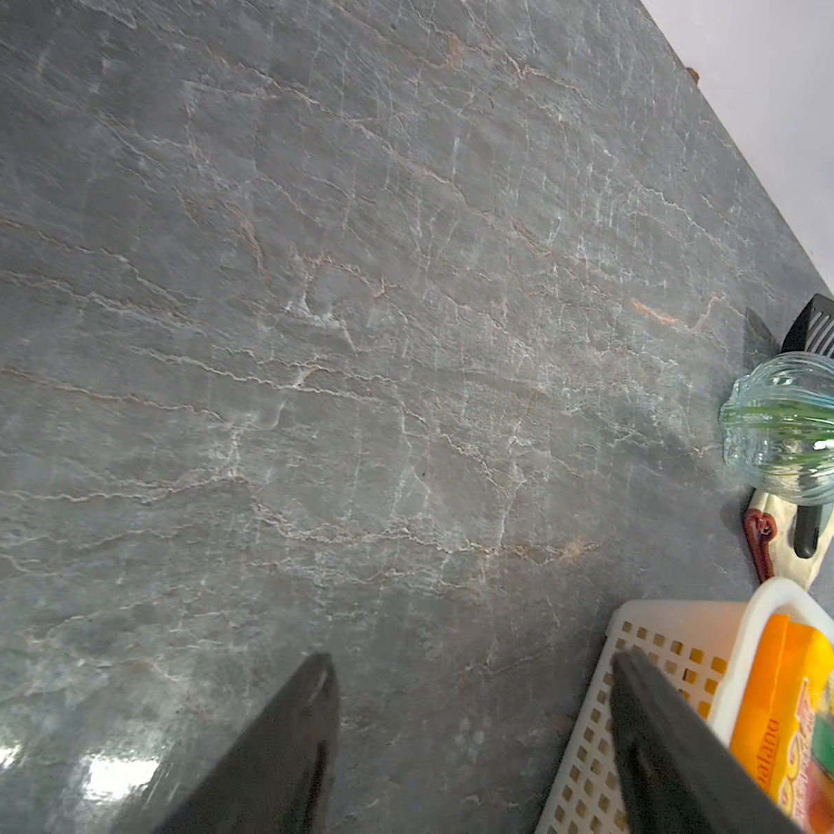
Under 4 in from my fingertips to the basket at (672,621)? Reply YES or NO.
NO
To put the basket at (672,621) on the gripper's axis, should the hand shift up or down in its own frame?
down
